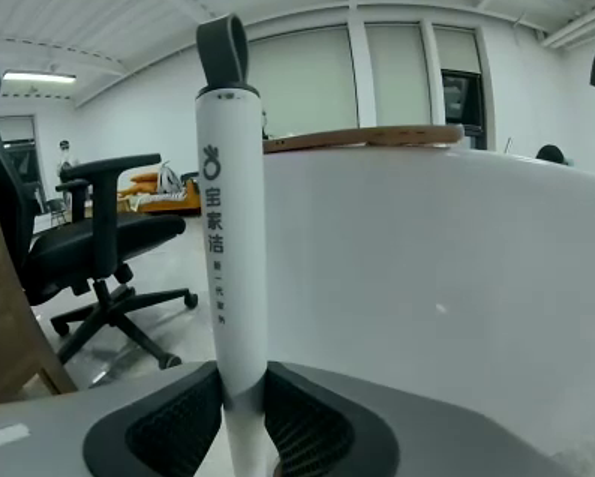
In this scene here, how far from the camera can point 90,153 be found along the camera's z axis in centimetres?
328.0

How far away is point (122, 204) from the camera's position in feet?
6.360

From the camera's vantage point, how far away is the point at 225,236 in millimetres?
74

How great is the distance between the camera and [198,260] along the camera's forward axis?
4.606 ft

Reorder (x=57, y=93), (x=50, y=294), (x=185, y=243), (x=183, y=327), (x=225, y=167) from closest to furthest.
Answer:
(x=225, y=167) → (x=50, y=294) → (x=183, y=327) → (x=185, y=243) → (x=57, y=93)

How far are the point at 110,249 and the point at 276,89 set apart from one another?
10.510ft

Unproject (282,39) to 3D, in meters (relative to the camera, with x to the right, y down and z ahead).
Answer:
(-0.067, -2.753, 2.595)

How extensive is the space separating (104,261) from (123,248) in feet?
0.240

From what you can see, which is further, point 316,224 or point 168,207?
point 168,207

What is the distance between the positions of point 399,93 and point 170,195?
10.931ft

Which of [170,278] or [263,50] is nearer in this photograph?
[170,278]

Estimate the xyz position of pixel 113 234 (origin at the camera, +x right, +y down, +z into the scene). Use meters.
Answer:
(-0.417, -0.012, 0.407)

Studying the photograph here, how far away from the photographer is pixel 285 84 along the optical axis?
2799 mm

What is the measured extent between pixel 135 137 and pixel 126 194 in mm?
1149

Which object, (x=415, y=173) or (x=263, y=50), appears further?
(x=263, y=50)

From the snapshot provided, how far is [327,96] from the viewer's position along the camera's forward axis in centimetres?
280.3

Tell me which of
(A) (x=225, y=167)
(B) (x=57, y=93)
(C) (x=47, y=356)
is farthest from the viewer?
(B) (x=57, y=93)

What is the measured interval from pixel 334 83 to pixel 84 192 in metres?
3.115

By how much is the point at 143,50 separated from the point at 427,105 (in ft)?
13.797

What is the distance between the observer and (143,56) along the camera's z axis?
2521 mm

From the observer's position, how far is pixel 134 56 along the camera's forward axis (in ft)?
8.087

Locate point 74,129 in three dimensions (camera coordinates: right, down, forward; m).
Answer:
(-4.407, -2.368, 2.955)

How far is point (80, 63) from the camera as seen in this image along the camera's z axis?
181.6cm
